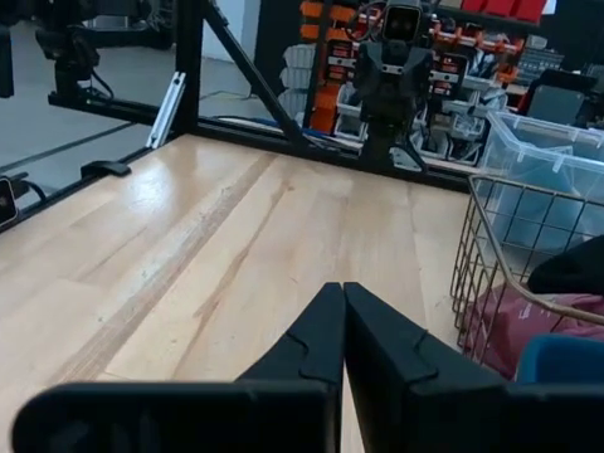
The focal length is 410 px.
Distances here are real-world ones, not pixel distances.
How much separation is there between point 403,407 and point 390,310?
29mm

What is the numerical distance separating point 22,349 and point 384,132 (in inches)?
23.52

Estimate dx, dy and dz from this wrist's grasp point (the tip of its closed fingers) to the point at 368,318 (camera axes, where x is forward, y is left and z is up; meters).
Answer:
(-0.027, -0.003, 0.001)

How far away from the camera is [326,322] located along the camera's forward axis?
0.079 metres

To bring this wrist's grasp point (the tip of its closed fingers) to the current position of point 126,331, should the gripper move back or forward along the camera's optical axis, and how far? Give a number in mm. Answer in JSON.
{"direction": "forward", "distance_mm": 200}

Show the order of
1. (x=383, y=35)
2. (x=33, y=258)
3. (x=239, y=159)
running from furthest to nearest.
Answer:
1. (x=239, y=159)
2. (x=383, y=35)
3. (x=33, y=258)

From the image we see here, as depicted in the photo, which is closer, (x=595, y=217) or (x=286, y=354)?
(x=286, y=354)

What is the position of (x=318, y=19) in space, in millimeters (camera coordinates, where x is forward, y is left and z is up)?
(2627, -109, 1338)

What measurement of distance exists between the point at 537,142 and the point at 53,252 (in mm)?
680

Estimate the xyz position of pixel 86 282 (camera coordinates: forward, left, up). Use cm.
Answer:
(35.1, 18.8, -4.9)

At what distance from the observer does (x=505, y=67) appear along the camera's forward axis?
213.6cm

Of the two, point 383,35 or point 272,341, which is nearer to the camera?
point 272,341

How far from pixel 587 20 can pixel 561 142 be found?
156.93 inches

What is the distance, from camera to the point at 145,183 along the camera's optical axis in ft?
1.801

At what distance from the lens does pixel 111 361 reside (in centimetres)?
28.2

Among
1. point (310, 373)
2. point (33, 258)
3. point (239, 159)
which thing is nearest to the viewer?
point (310, 373)

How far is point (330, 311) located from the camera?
85 millimetres

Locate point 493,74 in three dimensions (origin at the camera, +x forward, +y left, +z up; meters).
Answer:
(2.155, -1.017, 0.804)

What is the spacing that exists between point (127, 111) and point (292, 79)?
216.7 cm

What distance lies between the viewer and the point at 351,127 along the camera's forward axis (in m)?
2.270

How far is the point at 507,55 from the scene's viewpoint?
211.1cm

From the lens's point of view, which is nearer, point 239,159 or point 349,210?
point 349,210

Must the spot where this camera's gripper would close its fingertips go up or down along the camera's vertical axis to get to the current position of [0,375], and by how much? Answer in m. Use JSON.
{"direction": "down", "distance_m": 0.077}

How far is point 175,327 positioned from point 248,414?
12.17 inches

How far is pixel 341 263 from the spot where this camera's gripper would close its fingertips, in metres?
0.341

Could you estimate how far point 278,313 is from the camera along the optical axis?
0.357 m

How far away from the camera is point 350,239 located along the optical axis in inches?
19.77
